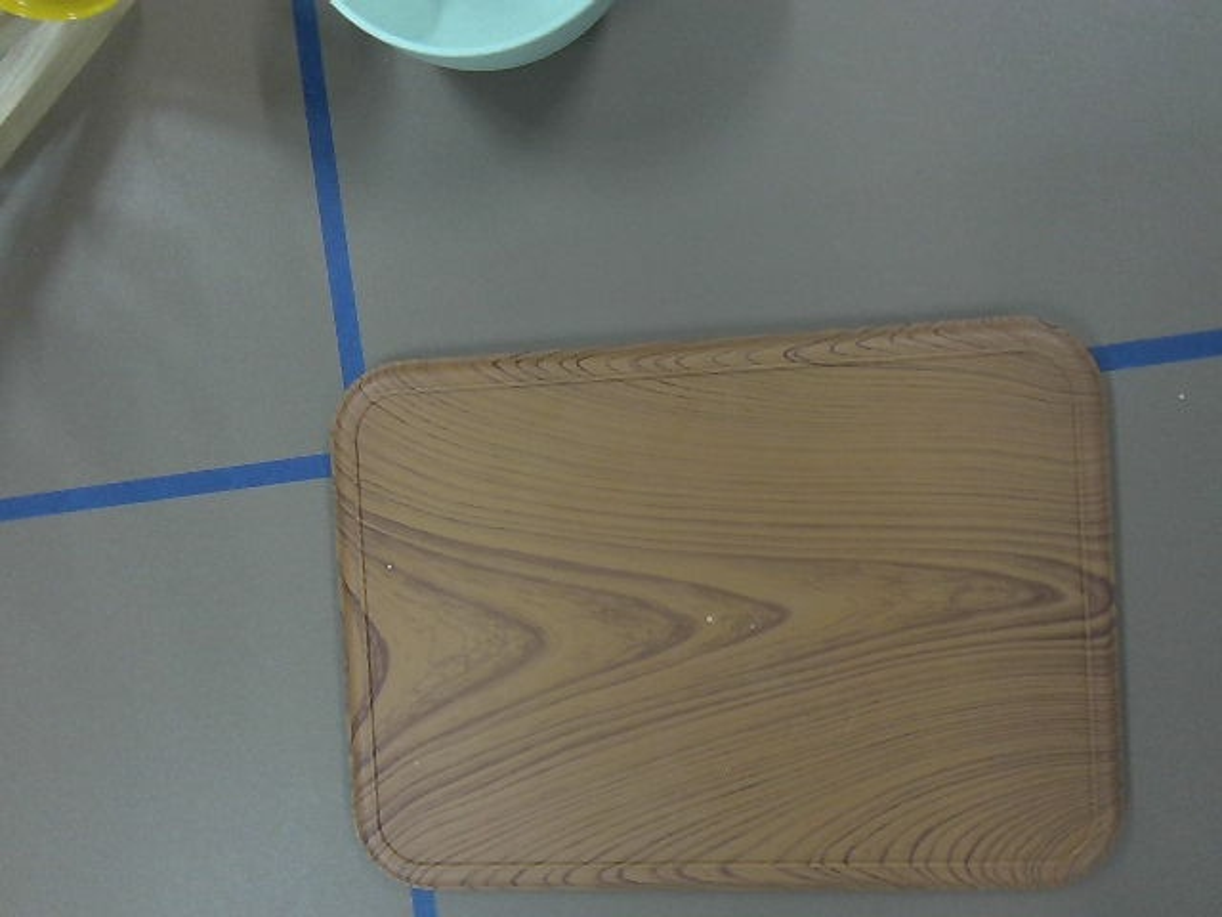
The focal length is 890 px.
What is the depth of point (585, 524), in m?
0.349
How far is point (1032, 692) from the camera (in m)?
0.332
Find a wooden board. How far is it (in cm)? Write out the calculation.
Pixel: (722, 612)
Edges: (347, 637), (1111, 598)
Apparent span = sqrt((1111 - 347)^2 + (637 - 598)^2) = 765 px
Physical span: about 29.6 cm
Distance from the camera = focal length * physical span / apparent span = 890 * 29.6 / 765 = 34.4 cm
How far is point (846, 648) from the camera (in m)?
0.339
